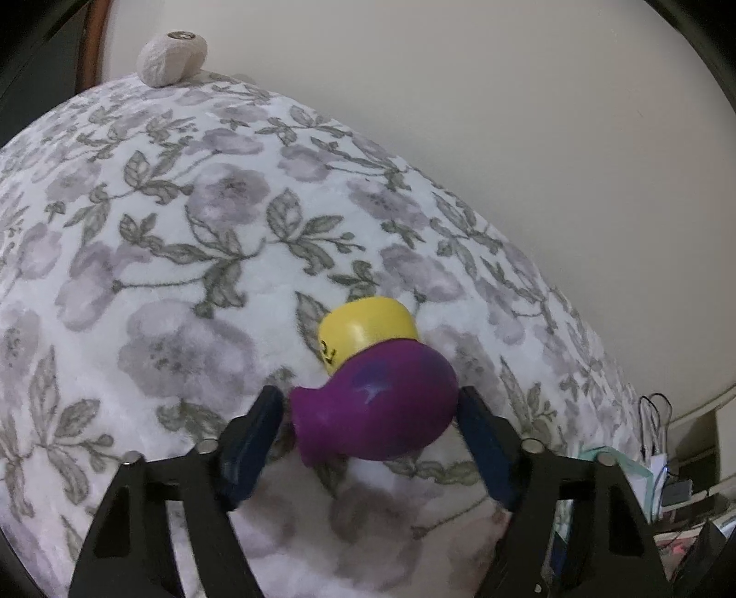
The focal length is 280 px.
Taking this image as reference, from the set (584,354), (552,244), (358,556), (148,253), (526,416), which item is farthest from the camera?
(552,244)

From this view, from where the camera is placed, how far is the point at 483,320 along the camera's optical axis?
0.669ft

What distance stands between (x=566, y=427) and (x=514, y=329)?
104 millimetres

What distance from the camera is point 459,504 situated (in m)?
0.13

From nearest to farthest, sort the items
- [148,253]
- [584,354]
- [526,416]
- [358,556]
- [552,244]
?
[358,556] → [148,253] → [526,416] → [584,354] → [552,244]

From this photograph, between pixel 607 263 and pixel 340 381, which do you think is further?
pixel 607 263

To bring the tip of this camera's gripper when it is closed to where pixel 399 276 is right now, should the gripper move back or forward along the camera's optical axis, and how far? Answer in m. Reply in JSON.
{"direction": "forward", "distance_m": 0.061}

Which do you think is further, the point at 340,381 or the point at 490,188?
the point at 490,188

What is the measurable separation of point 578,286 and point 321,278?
1.141ft

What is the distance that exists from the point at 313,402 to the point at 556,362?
0.768 feet

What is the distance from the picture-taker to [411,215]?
236 mm

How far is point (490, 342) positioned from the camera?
0.643 feet

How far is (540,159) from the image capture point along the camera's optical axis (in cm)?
24.1

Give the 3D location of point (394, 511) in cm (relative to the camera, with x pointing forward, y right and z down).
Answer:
(11.6, 1.4, 9.7)

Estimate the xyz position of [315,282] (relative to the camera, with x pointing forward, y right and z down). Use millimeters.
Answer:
(163, -30, -20)

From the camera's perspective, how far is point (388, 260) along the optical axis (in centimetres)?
19.6

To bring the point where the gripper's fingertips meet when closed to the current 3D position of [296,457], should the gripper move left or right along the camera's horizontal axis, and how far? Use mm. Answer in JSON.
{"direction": "left", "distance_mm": 31}

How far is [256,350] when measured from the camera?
131 mm

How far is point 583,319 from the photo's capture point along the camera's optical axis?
0.29 m

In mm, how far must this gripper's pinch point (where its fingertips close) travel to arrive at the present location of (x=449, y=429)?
60

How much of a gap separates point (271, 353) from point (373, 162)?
0.735 feet

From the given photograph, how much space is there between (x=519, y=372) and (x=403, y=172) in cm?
22.7

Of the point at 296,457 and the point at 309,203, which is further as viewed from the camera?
the point at 309,203

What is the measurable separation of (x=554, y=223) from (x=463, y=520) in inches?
12.91

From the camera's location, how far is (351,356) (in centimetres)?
10.7

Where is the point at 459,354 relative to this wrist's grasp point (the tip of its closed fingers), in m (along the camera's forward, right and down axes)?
(0.048, 0.061, -0.009)

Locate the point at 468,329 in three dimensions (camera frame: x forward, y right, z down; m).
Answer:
(0.194, 0.073, 0.009)
